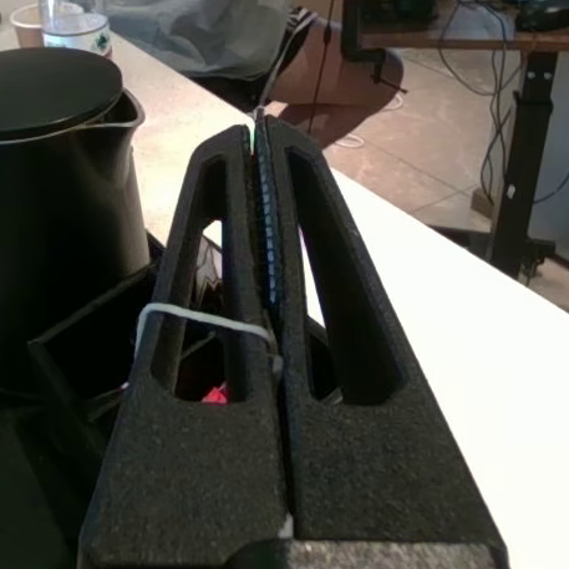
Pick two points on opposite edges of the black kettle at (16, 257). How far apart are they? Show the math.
Physical size ≈ 20.9 cm
Edges: (0, 53), (28, 392)
Size in the image = sqrt((28 - 0)^2 + (392 - 53)^2) = 340 px
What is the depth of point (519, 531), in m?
0.401
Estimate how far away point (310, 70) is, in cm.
153.7
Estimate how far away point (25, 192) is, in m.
0.433
